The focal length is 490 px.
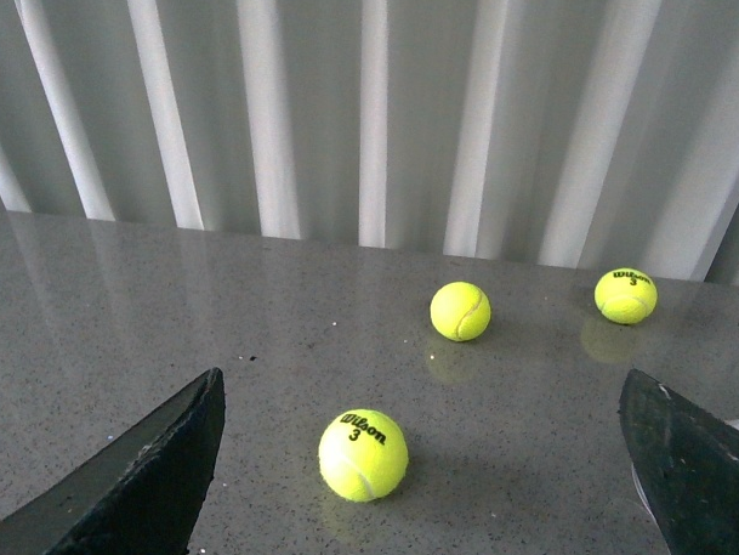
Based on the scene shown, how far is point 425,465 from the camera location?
401 mm

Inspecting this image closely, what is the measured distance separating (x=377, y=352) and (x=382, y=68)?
0.354m

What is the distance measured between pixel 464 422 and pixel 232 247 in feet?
1.475

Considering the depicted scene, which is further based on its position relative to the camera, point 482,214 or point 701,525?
point 482,214

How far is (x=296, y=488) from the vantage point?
0.378 meters

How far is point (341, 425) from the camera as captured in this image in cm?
36.0

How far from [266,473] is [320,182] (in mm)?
442

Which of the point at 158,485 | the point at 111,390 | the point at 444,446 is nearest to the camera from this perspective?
the point at 158,485

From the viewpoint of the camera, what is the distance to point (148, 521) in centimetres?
7.2

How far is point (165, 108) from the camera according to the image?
0.681 meters

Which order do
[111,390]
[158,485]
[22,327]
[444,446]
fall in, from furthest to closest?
[22,327]
[111,390]
[444,446]
[158,485]

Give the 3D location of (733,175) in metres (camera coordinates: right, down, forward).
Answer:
(0.461, -0.129, 0.605)

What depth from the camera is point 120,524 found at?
6.5 centimetres

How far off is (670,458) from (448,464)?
344 mm

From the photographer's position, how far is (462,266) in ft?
2.336

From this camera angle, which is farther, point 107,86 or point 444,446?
point 107,86

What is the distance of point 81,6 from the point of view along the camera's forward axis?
2.097 ft

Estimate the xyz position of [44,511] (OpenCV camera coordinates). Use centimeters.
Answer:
(-4.2, 3.0, 6.2)

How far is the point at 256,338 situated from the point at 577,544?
364mm

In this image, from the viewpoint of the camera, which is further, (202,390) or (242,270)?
(242,270)

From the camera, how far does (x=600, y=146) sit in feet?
2.027

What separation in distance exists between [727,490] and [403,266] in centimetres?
63.4

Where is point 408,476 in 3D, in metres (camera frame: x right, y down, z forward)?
(0.032, 0.163, 0.392)
